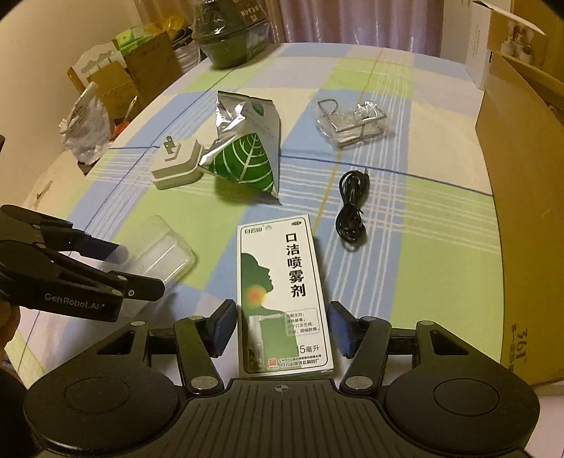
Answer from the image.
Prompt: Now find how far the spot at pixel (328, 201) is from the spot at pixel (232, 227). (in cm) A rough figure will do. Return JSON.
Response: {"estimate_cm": 9}

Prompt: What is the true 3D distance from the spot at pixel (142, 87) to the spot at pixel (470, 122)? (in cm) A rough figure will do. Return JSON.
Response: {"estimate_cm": 122}

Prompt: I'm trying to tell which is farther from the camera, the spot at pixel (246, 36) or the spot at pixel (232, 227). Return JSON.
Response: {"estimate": "spot at pixel (246, 36)"}

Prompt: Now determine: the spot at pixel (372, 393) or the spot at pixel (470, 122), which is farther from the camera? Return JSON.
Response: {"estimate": "spot at pixel (470, 122)"}

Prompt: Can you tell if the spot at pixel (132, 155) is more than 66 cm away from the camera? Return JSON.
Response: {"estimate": false}

